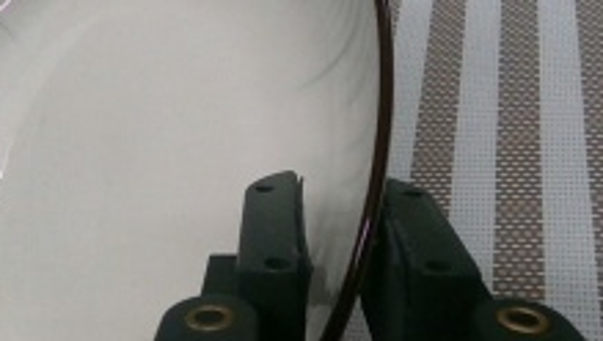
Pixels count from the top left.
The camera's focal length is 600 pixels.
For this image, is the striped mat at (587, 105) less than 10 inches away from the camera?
yep
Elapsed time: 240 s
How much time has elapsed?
240 seconds have elapsed.
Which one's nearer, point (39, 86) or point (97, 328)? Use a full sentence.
Between point (97, 328) and point (39, 86), the nearer to the camera turns out to be point (97, 328).
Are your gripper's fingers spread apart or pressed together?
They are spread apart, with a gap between them.
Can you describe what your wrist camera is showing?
My two dark gripper fingers are at the bottom of the view, on either side of the dark brown rim of a large, smooth, off-white object that looks like a plate or dish. To the right is a woven surface with brown and pale blue-grey stripes.
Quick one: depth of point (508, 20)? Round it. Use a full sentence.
The z-distance from the camera to point (508, 20) is 8 inches.
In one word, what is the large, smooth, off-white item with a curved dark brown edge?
Plate
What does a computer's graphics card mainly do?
Renders images for the display
